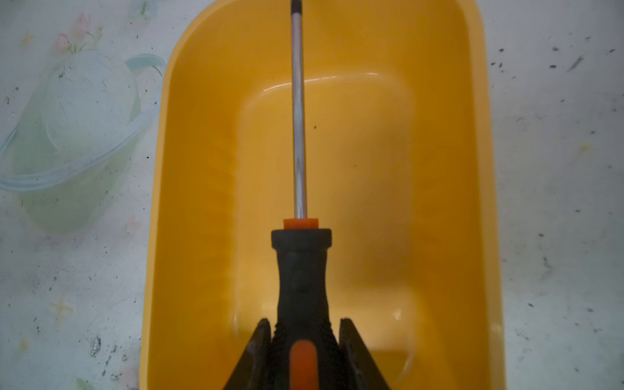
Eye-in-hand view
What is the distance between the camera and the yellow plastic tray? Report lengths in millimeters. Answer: ~150 millimetres
